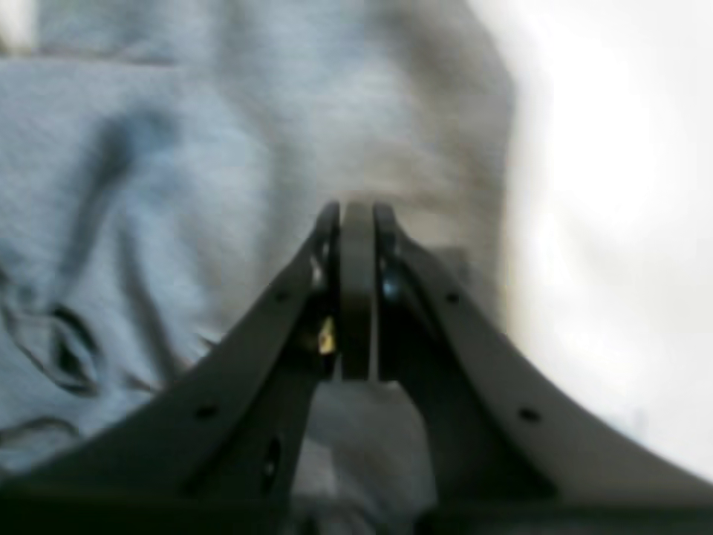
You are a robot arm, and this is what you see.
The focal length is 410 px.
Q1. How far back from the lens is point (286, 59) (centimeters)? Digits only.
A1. 14.5

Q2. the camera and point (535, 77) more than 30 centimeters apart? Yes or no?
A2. no

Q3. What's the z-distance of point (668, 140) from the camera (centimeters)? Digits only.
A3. 13.0

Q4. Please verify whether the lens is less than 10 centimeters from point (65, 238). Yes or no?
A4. no

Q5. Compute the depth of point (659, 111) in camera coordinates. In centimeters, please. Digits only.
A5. 13.0

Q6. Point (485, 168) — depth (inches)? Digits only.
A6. 5.7

